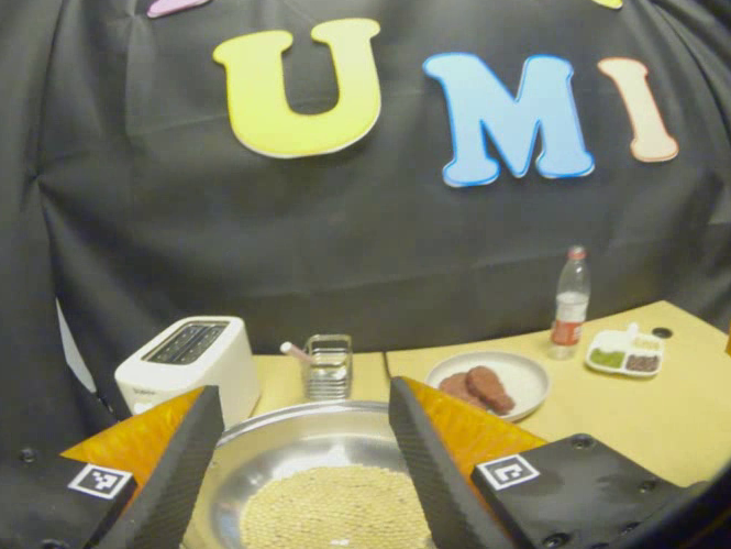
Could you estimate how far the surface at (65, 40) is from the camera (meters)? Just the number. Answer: 0.479
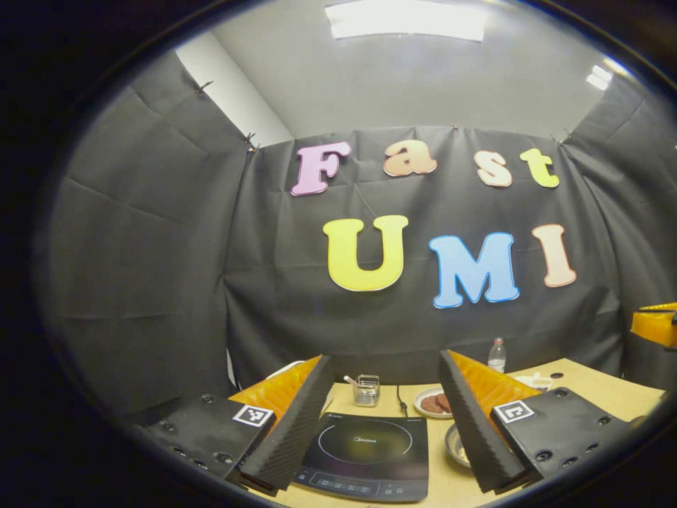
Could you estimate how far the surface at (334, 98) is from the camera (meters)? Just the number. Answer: 1.954
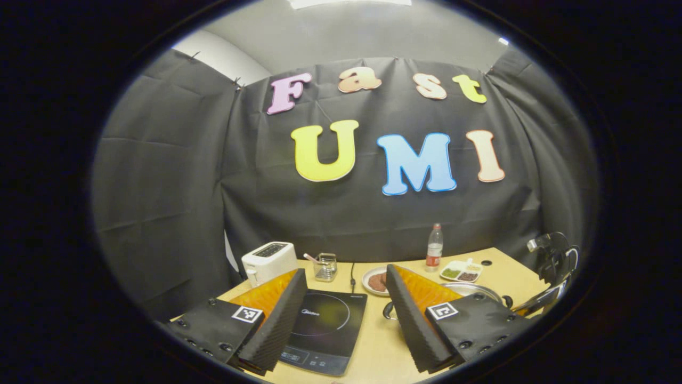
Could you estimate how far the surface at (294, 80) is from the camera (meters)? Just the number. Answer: 0.865
